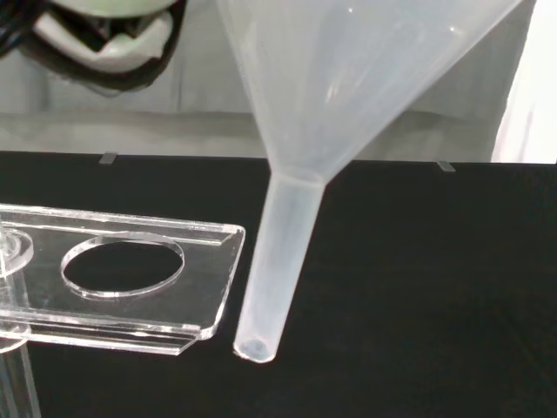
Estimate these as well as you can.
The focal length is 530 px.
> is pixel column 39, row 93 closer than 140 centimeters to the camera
yes
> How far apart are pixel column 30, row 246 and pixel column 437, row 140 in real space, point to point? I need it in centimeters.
roughly 99.7 centimeters
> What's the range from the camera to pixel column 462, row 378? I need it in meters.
roughly 0.425 meters
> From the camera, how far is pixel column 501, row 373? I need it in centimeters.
roughly 43.2 centimeters
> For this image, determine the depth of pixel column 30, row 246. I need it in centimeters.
roughly 21.7 centimeters
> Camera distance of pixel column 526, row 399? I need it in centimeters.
roughly 40.8 centimeters
